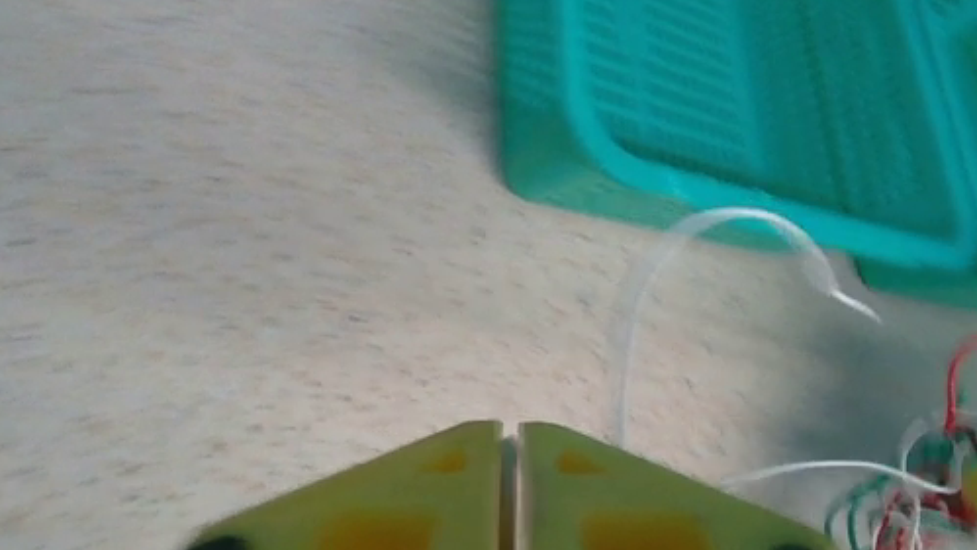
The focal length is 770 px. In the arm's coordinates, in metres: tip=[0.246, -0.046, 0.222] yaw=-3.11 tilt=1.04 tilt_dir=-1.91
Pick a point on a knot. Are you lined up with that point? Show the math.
Knot: pixel (913, 505)
Where the gripper would land, going straight down: (188, 522)
Error right in the picture ≈ 0.291 m
Error up in the picture ≈ 0.012 m
Picture right, in the arm's axes = (cos(yaw), sin(yaw)) = (cos(-3.11), sin(-3.11)) = (-1.000, -0.032)
Picture up, in the arm's axes = (-sin(yaw), cos(yaw)) = (0.032, -1.000)
Move = error right * picture right + error up * picture up = 0.291 * (-1.000, -0.032) + 0.012 * (0.032, -1.000) = (-0.291, -0.021) m
Goal = tip + move = (0.246, -0.046) + (-0.291, -0.021) = (-0.045, -0.067) m
Distance to move = sqrt((-0.291)^2 + (-0.021)^2) = 0.292 m
Lined up (within 0.02 m)? 0.292 >= 0.02, so no
